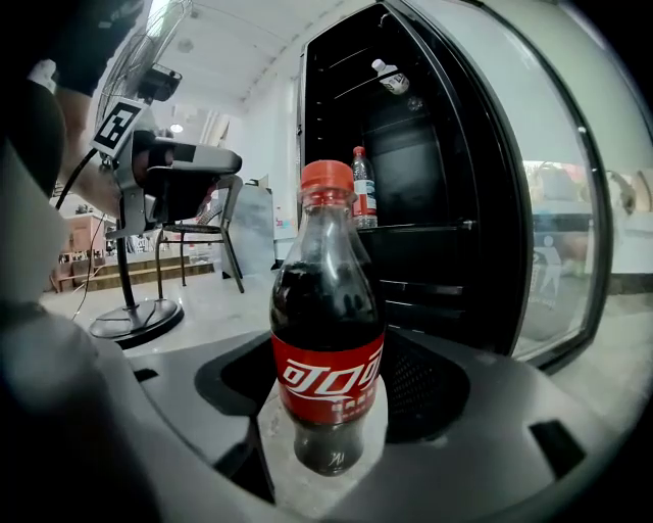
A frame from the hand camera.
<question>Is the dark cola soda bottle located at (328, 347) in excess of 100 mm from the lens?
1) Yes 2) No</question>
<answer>2</answer>
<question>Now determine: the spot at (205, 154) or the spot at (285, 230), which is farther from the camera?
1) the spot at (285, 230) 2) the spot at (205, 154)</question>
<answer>1</answer>
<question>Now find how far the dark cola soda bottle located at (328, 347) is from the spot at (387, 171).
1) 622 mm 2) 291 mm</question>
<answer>1</answer>
